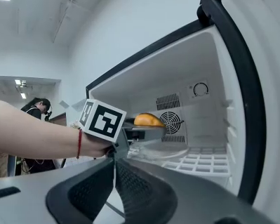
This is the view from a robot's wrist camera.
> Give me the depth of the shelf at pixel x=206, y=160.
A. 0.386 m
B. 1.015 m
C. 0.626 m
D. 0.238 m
D.
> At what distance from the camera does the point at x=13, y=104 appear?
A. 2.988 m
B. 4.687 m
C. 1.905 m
A.
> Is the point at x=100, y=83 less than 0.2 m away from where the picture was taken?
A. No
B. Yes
A.
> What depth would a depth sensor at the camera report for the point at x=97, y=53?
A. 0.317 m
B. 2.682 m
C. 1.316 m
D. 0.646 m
C.
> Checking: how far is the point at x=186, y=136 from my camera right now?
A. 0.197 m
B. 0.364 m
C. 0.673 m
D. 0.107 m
B.
